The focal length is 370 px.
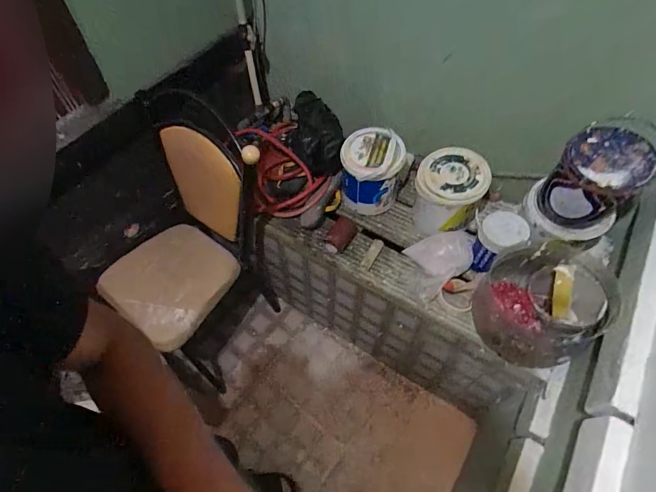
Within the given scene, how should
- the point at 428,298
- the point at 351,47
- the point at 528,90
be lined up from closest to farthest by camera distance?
the point at 351,47 → the point at 428,298 → the point at 528,90

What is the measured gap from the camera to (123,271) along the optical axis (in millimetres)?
1050

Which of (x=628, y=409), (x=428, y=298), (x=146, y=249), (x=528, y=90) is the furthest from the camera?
(x=528, y=90)

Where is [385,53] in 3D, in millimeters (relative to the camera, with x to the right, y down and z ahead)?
(144, -491, 959)

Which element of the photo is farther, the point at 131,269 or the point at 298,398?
the point at 298,398

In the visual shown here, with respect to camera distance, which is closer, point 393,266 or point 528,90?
point 393,266

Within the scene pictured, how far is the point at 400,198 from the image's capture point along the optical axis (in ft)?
3.881

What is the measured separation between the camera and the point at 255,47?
0.996 meters

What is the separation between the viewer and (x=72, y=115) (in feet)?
2.651

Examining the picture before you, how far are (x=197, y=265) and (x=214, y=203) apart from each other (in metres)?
0.197

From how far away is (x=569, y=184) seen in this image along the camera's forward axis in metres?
0.790

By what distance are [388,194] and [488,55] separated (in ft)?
1.635

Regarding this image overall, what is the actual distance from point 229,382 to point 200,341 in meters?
0.201

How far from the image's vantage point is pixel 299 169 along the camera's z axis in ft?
3.839

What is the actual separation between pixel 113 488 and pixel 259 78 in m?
1.045

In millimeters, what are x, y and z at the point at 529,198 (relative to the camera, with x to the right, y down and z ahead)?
(490, -117, 954)

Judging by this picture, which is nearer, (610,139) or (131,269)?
(610,139)

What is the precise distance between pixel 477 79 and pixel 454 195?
482mm

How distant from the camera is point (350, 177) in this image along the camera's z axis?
3.403ft

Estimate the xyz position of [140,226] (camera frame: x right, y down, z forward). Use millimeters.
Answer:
(-600, -62, 1130)

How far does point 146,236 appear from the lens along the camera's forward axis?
1.147 m

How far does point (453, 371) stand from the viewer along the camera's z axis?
3.834ft

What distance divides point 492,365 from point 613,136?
576 millimetres
